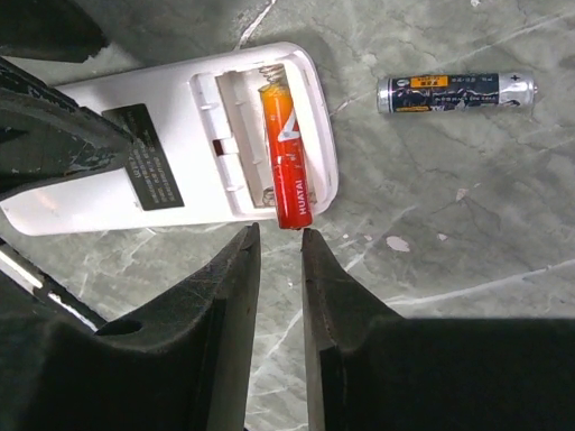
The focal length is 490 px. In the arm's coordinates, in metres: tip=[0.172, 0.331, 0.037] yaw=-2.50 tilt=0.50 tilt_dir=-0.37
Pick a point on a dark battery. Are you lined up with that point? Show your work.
Dark battery: at (442, 91)
Where the gripper would land: (302, 198)
Error right in the picture: about 0.042 m
Error up in the picture: about 0.045 m
Picture right, in the arm's axes = (cos(yaw), sin(yaw)) = (cos(-2.50), sin(-2.50)) = (-0.801, -0.598)
Picture up, in the arm's axes = (-sin(yaw), cos(yaw)) = (0.598, -0.801)
Move = error right * picture right + error up * picture up = 0.042 * (-0.801, -0.598) + 0.045 * (0.598, -0.801) = (-0.007, -0.061) m
New position = tip + move = (0.172, 0.331) + (-0.007, -0.061) = (0.165, 0.270) m
Distance to move = sqrt((-0.007)^2 + (-0.061)^2) = 0.061 m
Lined up (within 0.02 m)? 0.061 >= 0.02, so no
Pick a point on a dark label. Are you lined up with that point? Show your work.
Dark label: at (148, 166)
Where the gripper would land: (302, 198)
Error right in the picture: about -0.047 m
Error up in the picture: about 0.016 m
Picture right, in the arm's axes = (cos(yaw), sin(yaw)) = (cos(-2.50), sin(-2.50)) = (-0.801, -0.598)
Picture up, in the arm's axes = (-sin(yaw), cos(yaw)) = (0.598, -0.801)
Move = error right * picture right + error up * picture up = -0.047 * (-0.801, -0.598) + 0.016 * (0.598, -0.801) = (0.047, 0.015) m
New position = tip + move = (0.172, 0.331) + (0.047, 0.015) = (0.219, 0.346) m
Distance to move = sqrt(0.047^2 + 0.015^2) = 0.049 m
Lined up (within 0.02 m)? 0.049 >= 0.02, so no
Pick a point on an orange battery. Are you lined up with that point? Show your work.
Orange battery: at (284, 138)
Where the gripper would land: (302, 198)
Error right in the picture: about 0.000 m
Error up in the picture: about 0.030 m
Picture right, in the arm's axes = (cos(yaw), sin(yaw)) = (cos(-2.50), sin(-2.50)) = (-0.801, -0.598)
Picture up, in the arm's axes = (-sin(yaw), cos(yaw)) = (0.598, -0.801)
Move = error right * picture right + error up * picture up = 0.000 * (-0.801, -0.598) + 0.030 * (0.598, -0.801) = (0.018, -0.024) m
New position = tip + move = (0.172, 0.331) + (0.018, -0.024) = (0.190, 0.307) m
Distance to move = sqrt(0.018^2 + (-0.024)^2) = 0.030 m
Lined up (within 0.02 m)? 0.030 >= 0.02, so no
